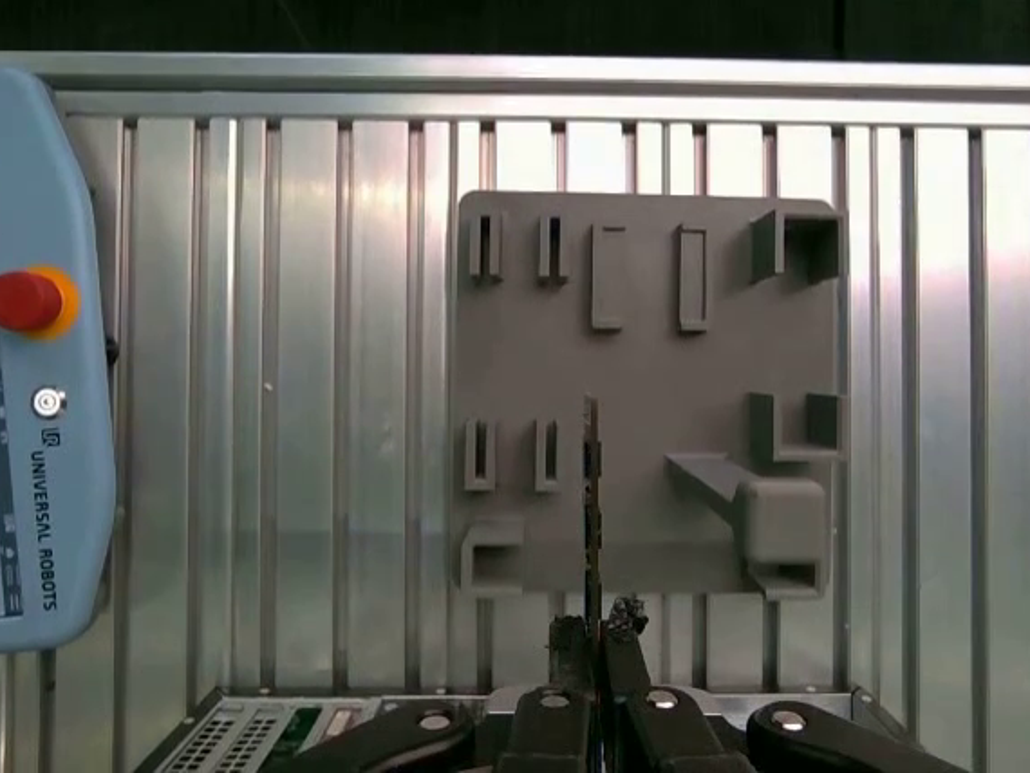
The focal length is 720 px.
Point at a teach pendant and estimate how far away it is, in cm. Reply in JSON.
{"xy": [24, 358], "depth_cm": 35.4}
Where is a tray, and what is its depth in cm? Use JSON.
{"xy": [646, 396], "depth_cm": 39.1}
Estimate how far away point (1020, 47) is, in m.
1.252
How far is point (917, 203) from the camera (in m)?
0.404
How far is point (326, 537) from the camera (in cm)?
39.1
